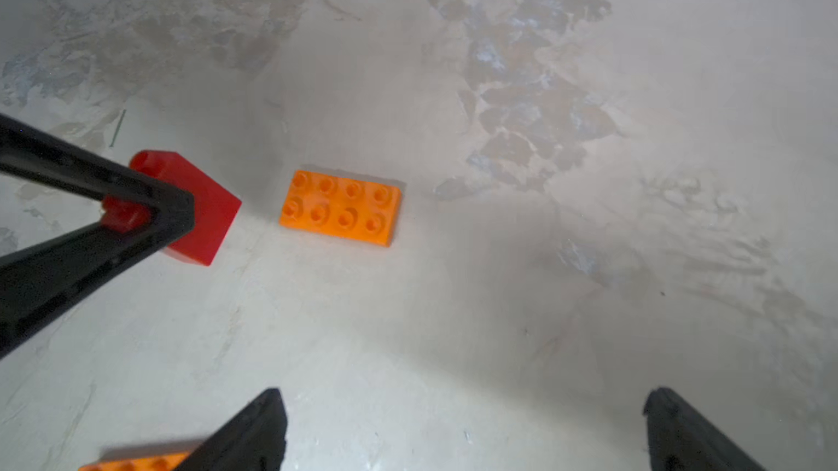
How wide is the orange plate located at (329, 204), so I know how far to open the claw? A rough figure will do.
Around 31 mm across.
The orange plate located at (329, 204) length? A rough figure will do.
around 65 mm
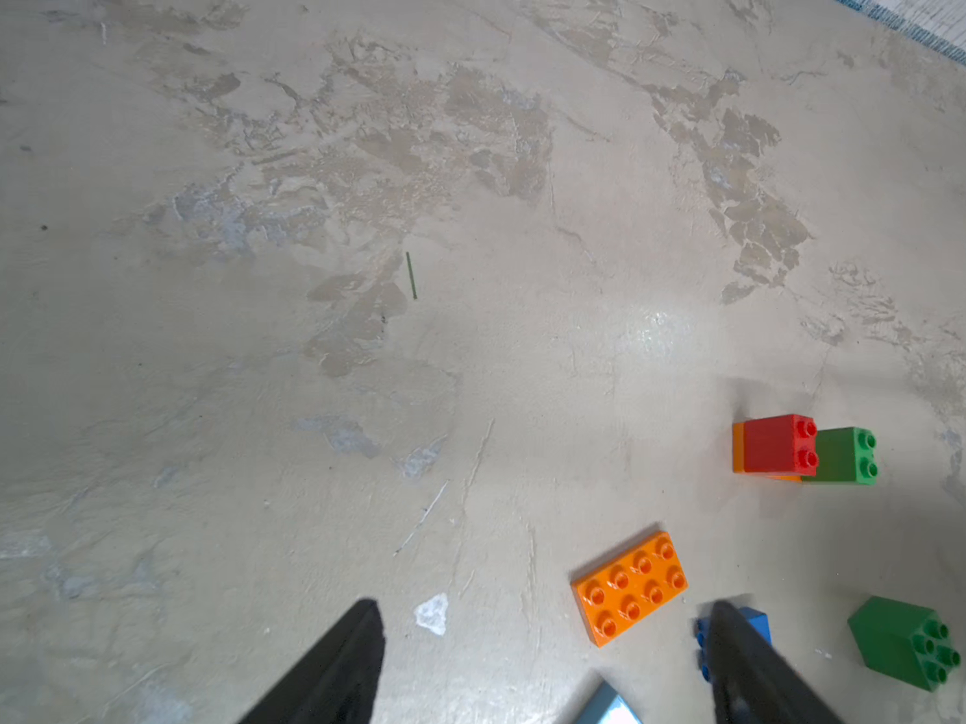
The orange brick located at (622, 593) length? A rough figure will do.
around 63 mm
